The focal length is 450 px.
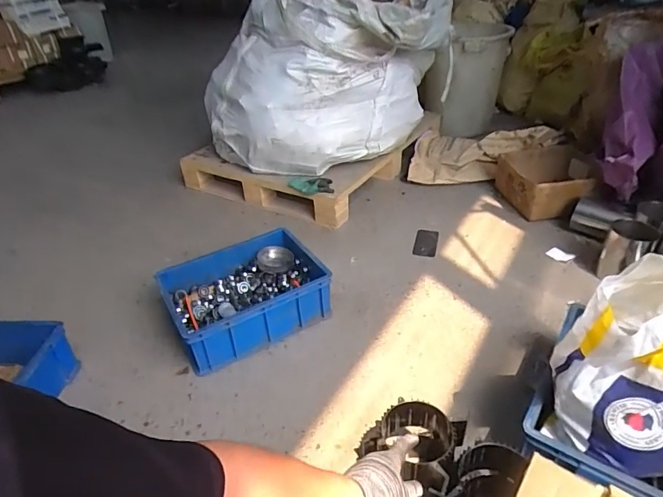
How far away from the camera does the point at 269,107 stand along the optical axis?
1.500 metres

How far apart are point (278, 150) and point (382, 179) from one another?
0.450m

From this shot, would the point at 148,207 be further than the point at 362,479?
Yes

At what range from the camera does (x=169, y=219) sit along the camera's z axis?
1.835m

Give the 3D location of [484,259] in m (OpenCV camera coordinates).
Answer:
(0.479, 0.034, 1.425)

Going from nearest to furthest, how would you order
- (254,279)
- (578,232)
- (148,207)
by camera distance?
(254,279), (578,232), (148,207)

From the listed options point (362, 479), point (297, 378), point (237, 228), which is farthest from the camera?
point (237, 228)

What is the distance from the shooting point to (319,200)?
60.36 inches

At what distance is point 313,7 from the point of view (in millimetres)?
1373

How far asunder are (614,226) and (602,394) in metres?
0.715

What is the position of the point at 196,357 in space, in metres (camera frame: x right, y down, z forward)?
(-0.317, 0.255, 1.068)

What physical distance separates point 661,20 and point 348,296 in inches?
62.51

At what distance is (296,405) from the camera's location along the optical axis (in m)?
1.014

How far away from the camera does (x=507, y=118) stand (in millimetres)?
2334

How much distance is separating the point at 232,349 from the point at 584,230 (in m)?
1.159

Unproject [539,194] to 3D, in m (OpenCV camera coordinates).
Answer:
(0.680, -0.176, 1.485)

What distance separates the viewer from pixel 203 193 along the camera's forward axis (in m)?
1.815

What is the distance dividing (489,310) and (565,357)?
449mm

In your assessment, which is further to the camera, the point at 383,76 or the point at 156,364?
the point at 383,76

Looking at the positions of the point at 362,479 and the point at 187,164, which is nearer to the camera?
the point at 362,479

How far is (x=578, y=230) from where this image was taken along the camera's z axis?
1490 millimetres

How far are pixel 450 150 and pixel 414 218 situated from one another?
1.555 ft

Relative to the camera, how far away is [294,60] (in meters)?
1.449
